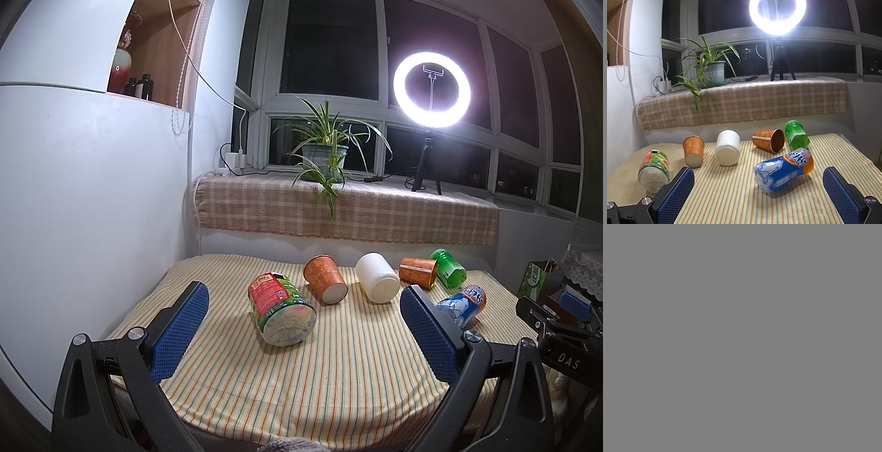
- Estimate the true distance between the white cup at (727, 147) and the green-and-red cup at (653, 168).
- 19.4 cm
- what depth is the green bottle at (796, 134) at
- 41.4 cm
- Depth reading at point (733, 100)?
- 55.6 cm
- From where the camera stands, is point (647, 64) or point (815, 123) closer?
- point (815, 123)
- So which is further, the blue-and-orange bottle at (784, 173) or the potted plant at (709, 72)?
- the potted plant
- what's the real distance the blue-and-orange bottle at (784, 173) to the checked-cloth windowsill at (744, 105)
- 32.7 cm
- Which is closer: point (634, 57), the white cup at (727, 147)?
- the white cup at (727, 147)
